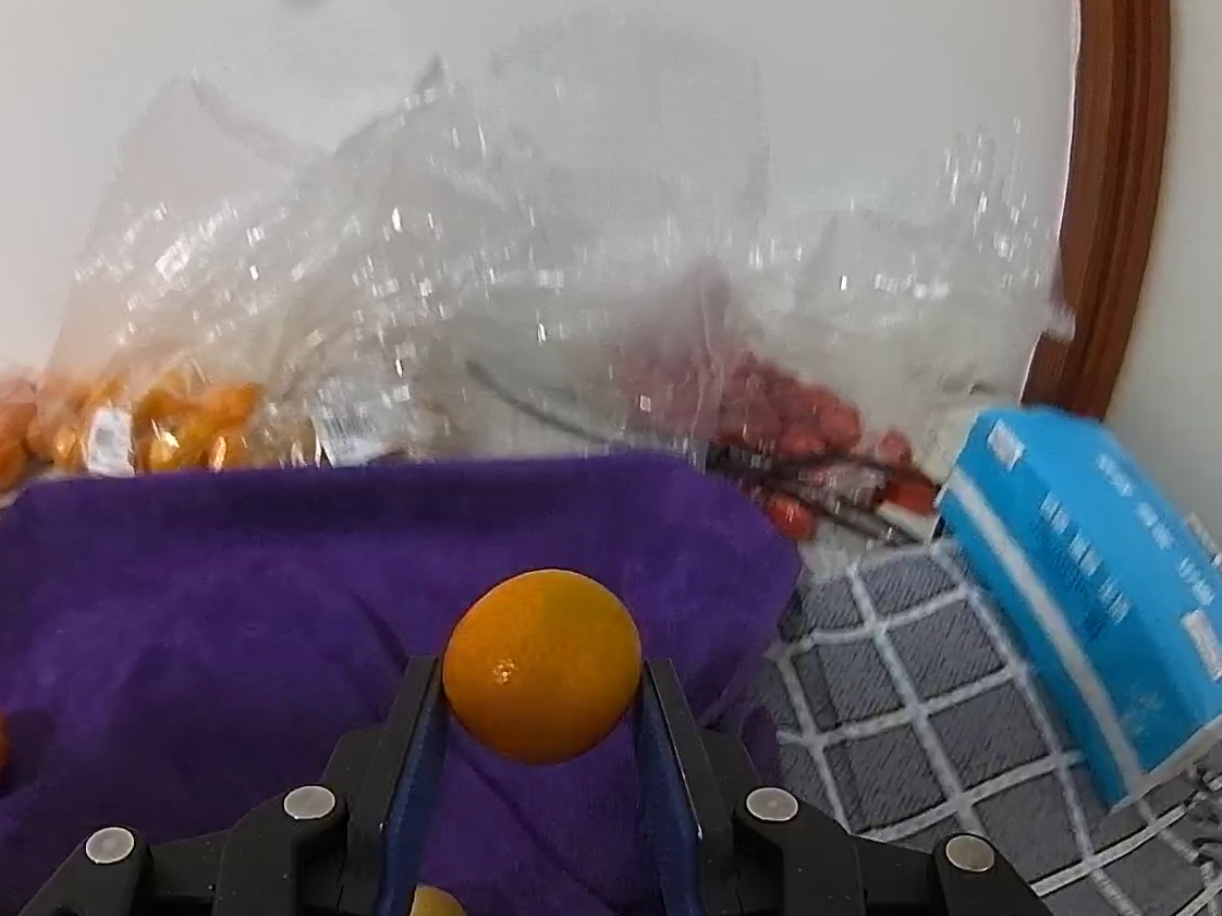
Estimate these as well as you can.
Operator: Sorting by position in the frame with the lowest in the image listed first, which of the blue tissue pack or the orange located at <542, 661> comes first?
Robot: The orange
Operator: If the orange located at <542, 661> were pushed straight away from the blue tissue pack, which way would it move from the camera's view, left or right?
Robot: Left
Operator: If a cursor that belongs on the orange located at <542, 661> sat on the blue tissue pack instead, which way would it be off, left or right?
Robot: Right
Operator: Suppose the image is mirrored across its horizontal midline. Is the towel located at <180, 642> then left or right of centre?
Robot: Left
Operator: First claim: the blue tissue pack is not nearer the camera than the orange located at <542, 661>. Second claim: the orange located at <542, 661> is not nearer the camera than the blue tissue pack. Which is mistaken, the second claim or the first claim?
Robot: The second claim
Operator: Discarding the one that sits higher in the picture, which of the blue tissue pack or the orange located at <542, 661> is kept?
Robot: The orange
